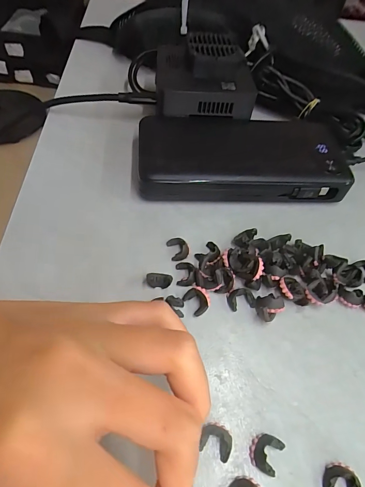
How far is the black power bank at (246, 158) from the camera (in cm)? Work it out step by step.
Opposite edges: (138, 163), (349, 165)
True span ≈ 16.4 cm
Apparent span = √((349 - 138)² + (165 - 163)²) = 211 px
Focal length ≈ 330 px
Depth = focal length × true span / apparent span = 330 × 16.4 / 211 = 25.6 cm
